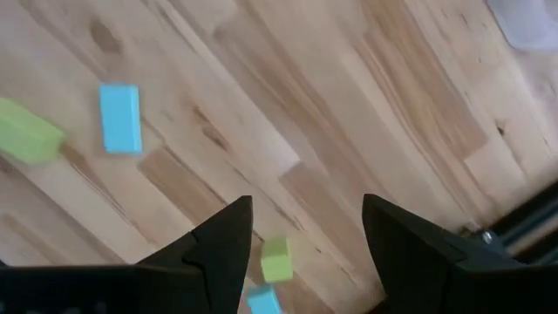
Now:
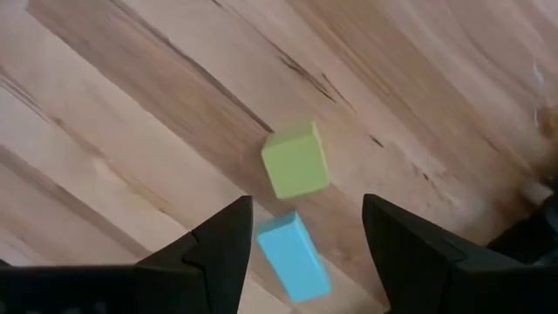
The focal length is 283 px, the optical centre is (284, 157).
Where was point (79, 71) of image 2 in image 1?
[157, 203]
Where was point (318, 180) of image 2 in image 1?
[287, 276]
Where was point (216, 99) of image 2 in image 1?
hidden
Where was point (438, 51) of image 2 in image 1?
[350, 212]
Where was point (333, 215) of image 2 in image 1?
[291, 288]
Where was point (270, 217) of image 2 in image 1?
[255, 288]
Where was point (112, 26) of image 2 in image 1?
[183, 183]
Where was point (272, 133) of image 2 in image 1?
[263, 243]
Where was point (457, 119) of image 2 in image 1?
[358, 242]
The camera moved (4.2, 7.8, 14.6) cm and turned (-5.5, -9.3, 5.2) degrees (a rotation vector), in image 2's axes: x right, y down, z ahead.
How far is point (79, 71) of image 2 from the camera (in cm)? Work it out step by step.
Same point in image 1: (157, 203)
Lens distortion: small
Without the rotation = (157, 203) rotated by (5.5, 9.3, -5.2) degrees = (213, 182)
Disparity in x = 213 - 79 = 134 px
Pixels from centre = 213 - 284 = -71 px
Depth = (focal length * move right - pixels from centre * move ahead) / disparity = (283 * 4.2 - (-71) * 14.6) / 134 = (1188.6 - (-1036.6)) / 134 = 2225.2 / 134 = 16.6 cm
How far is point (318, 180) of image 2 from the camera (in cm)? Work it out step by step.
Same point in image 1: (287, 276)
Lens distortion: small
Without the rotation = (287, 276) rotated by (5.5, 9.3, -5.2) degrees = (342, 244)
Disparity in y = 244 - 180 = 64 px
Pixels from centre = 244 - 157 = 87 px
Depth = (focal length * move down - pixels from centre * move ahead) / disparity = (283 * 7.8 - 87 * 14.6) / 64 = (2207.4 - 1270.2) / 64 = 937.2 / 64 = 14.6 cm
